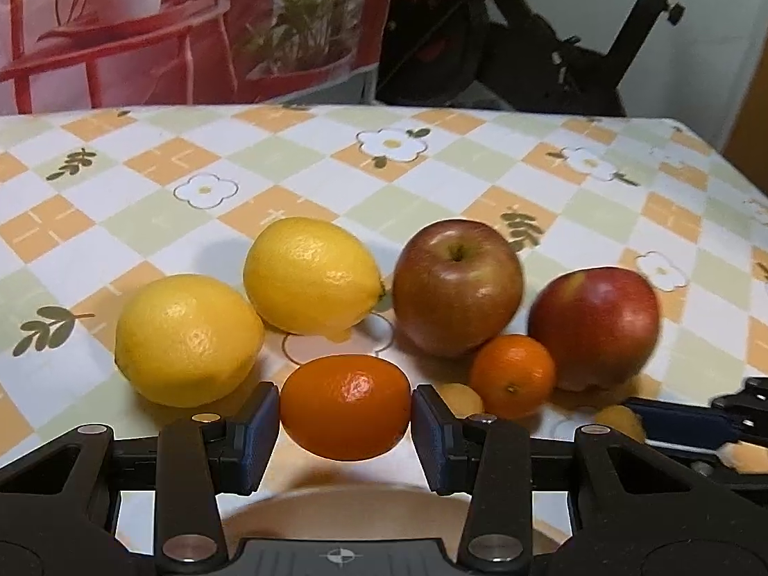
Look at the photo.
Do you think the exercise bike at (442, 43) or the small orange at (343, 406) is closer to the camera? the small orange
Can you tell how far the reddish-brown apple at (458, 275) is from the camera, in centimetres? 21.8 centimetres
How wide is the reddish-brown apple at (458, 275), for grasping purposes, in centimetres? 6.3 centimetres
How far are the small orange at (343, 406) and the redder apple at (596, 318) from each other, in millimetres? 130 millimetres
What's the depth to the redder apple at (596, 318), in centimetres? 20.9 centimetres
